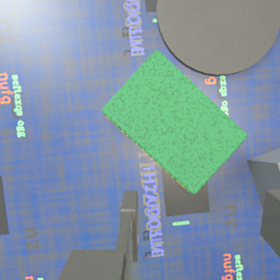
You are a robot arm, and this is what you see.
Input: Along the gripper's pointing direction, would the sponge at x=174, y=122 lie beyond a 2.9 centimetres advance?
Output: Yep.
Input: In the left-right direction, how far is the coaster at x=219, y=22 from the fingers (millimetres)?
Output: From here, 32 millimetres right.
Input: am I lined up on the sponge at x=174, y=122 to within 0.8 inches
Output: Nope.
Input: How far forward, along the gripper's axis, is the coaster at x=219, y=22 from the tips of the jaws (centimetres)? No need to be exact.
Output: 10 centimetres from the fingertips.
